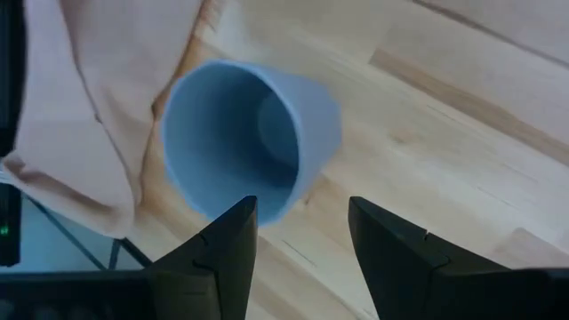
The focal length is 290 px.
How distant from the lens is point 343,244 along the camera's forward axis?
9.42 inches

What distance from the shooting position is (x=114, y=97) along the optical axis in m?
0.256

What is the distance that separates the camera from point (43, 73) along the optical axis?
24.6cm

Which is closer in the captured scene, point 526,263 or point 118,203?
point 526,263

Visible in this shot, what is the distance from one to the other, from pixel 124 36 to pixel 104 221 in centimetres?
20.1

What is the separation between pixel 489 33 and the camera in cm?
16.6

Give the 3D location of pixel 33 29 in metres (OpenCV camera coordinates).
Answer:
(-0.205, -0.107, 0.235)

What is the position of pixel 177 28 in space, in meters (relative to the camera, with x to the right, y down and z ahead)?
(-0.093, -0.117, 0.253)

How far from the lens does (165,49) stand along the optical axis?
0.259 metres

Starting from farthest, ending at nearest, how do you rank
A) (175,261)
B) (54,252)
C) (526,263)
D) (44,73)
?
(54,252) → (44,73) → (526,263) → (175,261)

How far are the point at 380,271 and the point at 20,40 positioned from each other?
499 mm

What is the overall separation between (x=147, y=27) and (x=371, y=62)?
7.76 inches

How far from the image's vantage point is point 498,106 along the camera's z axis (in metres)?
0.172

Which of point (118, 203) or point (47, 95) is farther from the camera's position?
point (118, 203)

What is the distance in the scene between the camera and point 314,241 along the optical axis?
0.823ft

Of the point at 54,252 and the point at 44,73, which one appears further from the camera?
the point at 54,252

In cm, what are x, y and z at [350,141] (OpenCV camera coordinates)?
(5.0, -1.4, 21.7)

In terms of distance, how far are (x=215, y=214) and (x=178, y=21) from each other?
183 millimetres

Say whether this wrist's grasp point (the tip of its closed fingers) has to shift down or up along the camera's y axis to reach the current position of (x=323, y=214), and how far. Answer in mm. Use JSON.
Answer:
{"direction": "down", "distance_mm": 26}

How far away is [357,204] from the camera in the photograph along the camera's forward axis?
10.1 cm

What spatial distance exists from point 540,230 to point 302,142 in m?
0.164

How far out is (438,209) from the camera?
0.200 metres

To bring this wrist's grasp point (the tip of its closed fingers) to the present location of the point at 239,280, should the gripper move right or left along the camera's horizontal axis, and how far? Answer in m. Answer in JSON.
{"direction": "left", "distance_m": 0.022}

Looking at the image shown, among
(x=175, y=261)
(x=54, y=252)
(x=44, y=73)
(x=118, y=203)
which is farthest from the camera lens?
(x=54, y=252)

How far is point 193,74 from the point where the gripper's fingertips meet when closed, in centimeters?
9.1

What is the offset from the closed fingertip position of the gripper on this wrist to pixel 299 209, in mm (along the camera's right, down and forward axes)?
(3, 23, 141)
